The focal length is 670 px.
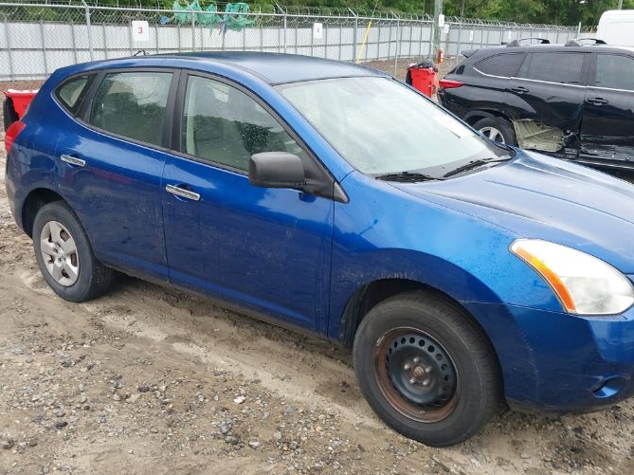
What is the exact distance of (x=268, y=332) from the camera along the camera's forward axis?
4409mm

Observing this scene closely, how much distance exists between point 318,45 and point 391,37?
7.99 metres

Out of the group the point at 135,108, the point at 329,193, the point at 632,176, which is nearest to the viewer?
the point at 329,193

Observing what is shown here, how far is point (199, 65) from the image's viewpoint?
398 centimetres

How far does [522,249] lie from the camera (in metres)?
2.81

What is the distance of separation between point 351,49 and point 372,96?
26908mm

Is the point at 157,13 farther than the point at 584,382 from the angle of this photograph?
Yes

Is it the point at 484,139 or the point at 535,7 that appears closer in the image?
the point at 484,139

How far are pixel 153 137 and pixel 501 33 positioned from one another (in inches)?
1466

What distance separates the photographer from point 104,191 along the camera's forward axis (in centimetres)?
427

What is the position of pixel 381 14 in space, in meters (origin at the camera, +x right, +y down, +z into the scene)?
(4.33, -14.92, 45.12)

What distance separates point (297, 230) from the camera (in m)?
3.36

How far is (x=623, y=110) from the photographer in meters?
8.23

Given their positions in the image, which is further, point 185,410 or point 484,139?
point 484,139

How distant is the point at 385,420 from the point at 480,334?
735 mm

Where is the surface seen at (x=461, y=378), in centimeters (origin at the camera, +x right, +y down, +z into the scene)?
(65, 63, 295)

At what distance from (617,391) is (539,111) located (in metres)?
6.71

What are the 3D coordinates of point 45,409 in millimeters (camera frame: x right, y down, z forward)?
(-1431, 904, 3536)

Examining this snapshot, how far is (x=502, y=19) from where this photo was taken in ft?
196

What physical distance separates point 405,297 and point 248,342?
4.90 ft

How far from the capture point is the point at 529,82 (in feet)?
29.7

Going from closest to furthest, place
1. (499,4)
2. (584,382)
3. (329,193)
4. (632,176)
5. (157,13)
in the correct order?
(584,382)
(329,193)
(632,176)
(157,13)
(499,4)

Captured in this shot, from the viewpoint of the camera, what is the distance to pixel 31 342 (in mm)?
4281
